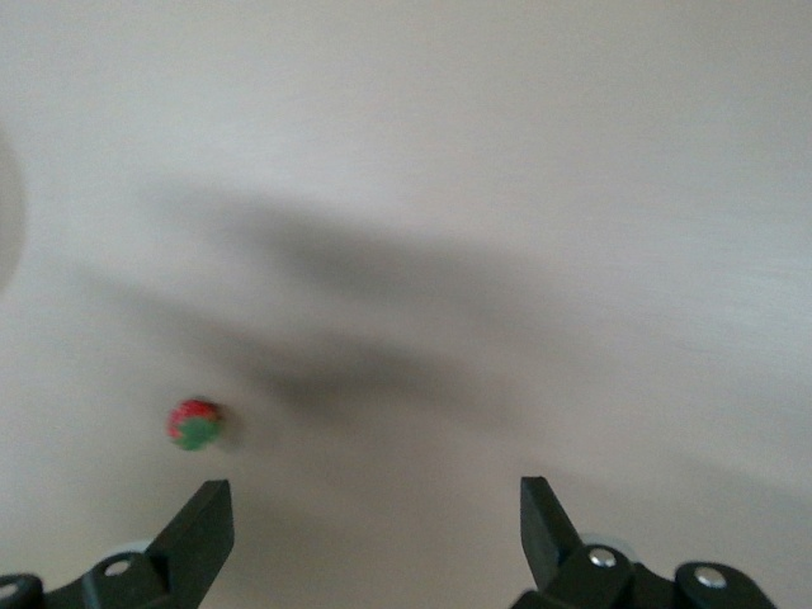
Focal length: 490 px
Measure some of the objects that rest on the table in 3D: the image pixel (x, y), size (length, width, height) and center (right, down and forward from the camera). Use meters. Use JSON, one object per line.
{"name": "red and green strawberry", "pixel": [193, 424], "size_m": [0.030, 0.028, 0.019], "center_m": [-0.142, 0.081, 0.329]}

